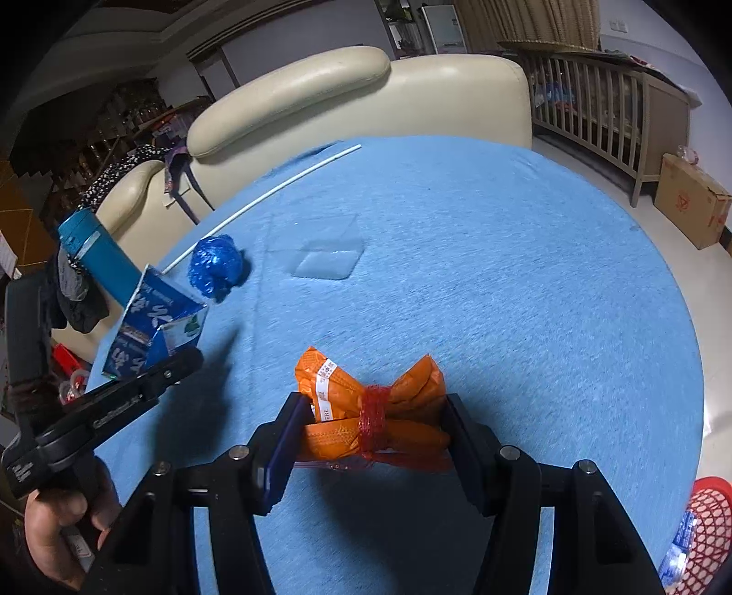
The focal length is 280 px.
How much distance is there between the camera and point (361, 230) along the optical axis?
30.7 cm

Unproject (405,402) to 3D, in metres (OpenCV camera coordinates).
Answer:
(0.014, 0.032, 0.108)

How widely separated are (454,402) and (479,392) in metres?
0.067

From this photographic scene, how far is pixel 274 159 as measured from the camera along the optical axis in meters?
0.585

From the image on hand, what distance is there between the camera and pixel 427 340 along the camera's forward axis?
195 mm

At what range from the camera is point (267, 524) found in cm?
14.0

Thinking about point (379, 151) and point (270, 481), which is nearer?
point (270, 481)

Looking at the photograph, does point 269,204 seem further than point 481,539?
Yes

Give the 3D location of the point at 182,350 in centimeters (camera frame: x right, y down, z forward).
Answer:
(-14.2, 2.2, 17.8)

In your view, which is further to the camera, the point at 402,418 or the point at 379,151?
the point at 379,151

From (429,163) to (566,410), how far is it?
0.391 metres

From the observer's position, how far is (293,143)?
1.844 ft

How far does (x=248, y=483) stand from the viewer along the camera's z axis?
0.214 ft

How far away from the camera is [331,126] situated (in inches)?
21.30

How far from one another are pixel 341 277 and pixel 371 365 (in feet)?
0.337

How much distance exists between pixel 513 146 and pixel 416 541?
0.536 meters

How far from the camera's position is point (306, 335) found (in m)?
0.232
